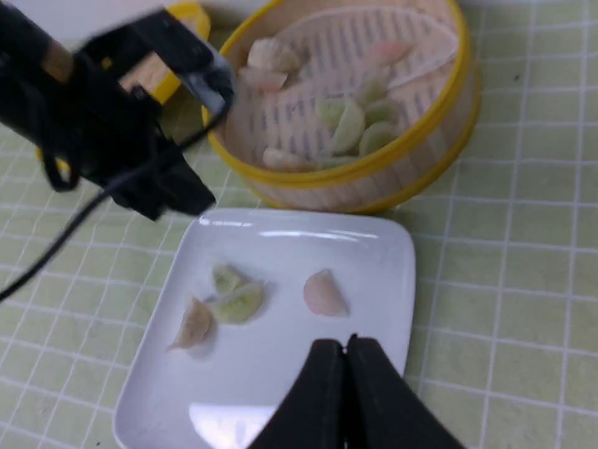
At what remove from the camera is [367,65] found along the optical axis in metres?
0.560

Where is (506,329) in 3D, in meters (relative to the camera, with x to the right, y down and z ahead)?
(0.153, 0.078, 0.411)

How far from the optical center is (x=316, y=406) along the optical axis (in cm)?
8.6

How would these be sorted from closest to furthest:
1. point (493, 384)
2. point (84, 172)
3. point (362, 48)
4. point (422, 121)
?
1. point (84, 172)
2. point (493, 384)
3. point (422, 121)
4. point (362, 48)

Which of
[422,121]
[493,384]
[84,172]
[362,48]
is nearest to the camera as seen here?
[84,172]

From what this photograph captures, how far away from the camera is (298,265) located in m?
0.503

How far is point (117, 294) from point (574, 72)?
48.1 centimetres

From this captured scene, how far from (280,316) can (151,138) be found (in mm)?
198

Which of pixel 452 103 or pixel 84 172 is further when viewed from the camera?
pixel 452 103

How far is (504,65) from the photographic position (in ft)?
1.743

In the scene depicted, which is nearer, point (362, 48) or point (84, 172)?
point (84, 172)

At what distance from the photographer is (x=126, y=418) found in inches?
19.03

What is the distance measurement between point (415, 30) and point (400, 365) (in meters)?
0.335

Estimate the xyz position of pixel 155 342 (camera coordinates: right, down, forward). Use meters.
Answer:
(-0.129, 0.106, 0.516)

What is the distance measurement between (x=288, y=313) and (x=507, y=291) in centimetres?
18.1

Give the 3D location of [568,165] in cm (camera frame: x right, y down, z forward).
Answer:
(22.0, -4.8, 45.5)

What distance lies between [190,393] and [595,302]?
330 mm

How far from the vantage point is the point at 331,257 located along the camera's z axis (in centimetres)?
49.3

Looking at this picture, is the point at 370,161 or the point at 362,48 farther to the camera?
the point at 362,48

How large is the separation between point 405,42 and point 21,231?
48.8 cm

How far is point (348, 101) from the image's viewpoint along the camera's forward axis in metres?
0.502

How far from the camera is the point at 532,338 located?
0.400 m

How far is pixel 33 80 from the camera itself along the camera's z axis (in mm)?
293
